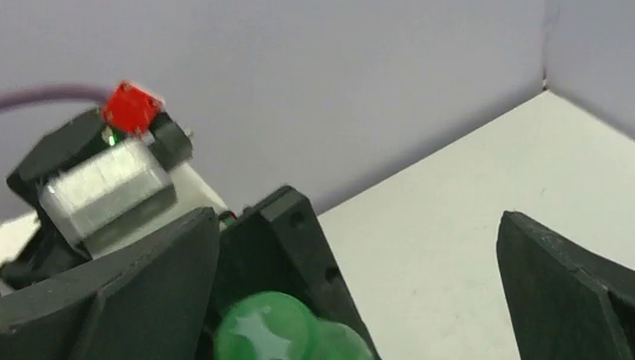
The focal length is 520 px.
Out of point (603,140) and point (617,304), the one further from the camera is point (603,140).
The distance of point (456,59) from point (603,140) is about 29 cm.
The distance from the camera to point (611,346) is 8 cm.
